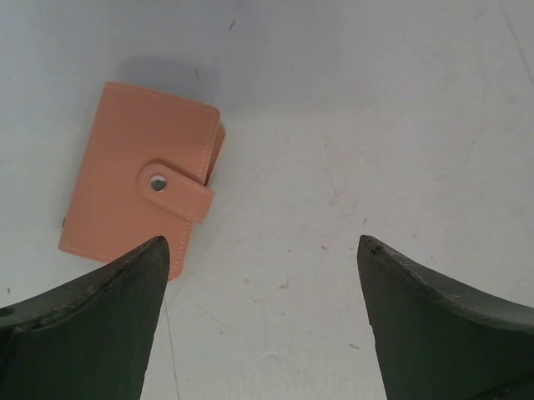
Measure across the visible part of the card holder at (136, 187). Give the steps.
Physical size ≈ 7.7 cm
Edges: (82, 163), (211, 199)
Apparent size = sqrt((211 - 82)^2 + (199 - 163)^2) = 134 px
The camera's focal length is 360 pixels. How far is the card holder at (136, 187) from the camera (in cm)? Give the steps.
Distance from the camera = focal length * physical size / apparent size = 360 * 7.7 / 134 = 20.7 cm
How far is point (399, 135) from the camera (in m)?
0.23
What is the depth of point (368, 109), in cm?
23.2
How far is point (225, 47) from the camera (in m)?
0.23
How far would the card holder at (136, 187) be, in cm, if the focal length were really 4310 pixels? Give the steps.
Distance from the camera = focal length * physical size / apparent size = 4310 * 7.7 / 134 = 247.7 cm
